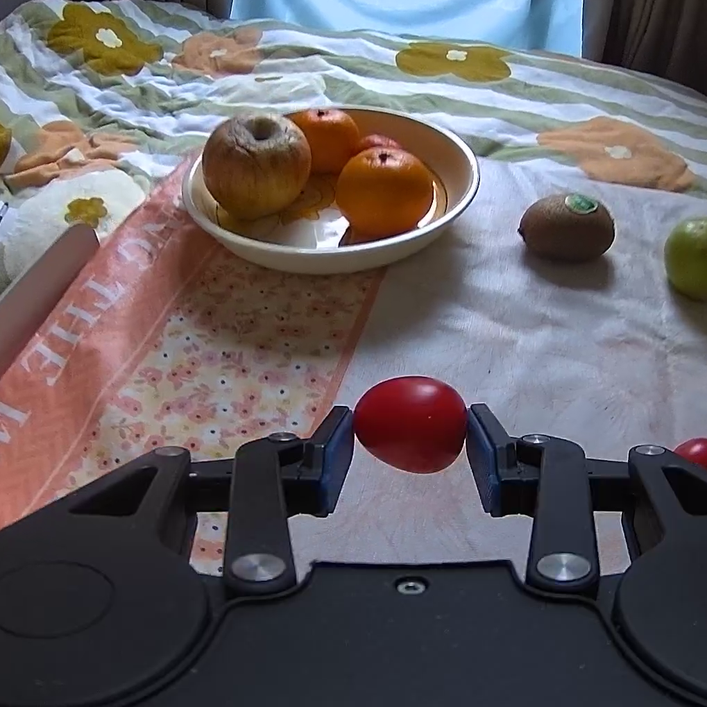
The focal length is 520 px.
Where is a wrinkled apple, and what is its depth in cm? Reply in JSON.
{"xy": [256, 166], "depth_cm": 29.0}
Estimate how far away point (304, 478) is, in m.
0.100
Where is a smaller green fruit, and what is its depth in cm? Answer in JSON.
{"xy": [700, 256], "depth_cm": 29.0}
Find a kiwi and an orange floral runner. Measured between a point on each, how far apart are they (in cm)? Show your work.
Kiwi: pixel (568, 228), depth: about 31.0 cm
Orange floral runner: pixel (159, 346), depth: about 25.6 cm
Difference in the image plane: about 24.5 cm
Depth difference = 31.0 - 25.6 = 5.4 cm
Total distance = sqrt(difference in the image plane^2 + depth difference^2) = sqrt(24.5^2 + 5.4^2) = 25.1 cm
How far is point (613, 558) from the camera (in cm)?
18.3
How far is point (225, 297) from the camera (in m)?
0.285
